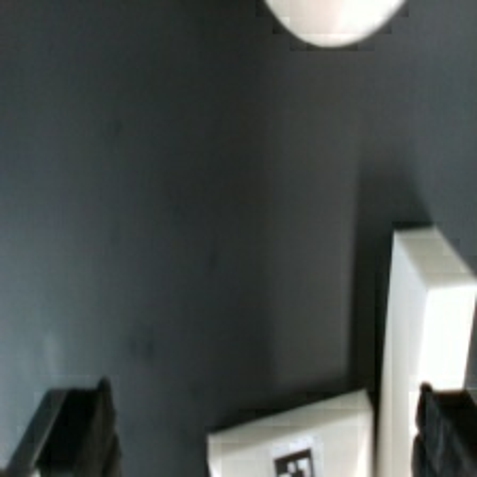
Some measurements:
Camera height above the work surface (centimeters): 14.0
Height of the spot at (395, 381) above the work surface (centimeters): 1.6
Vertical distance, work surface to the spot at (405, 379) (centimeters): 2.3
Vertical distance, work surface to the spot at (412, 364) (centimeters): 2.6
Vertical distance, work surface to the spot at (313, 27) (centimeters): 4.3
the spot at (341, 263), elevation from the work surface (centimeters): 0.0
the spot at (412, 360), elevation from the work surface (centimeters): 2.6
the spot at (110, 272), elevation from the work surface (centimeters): 0.0
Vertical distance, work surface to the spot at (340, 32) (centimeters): 4.5
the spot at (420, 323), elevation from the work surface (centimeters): 2.8
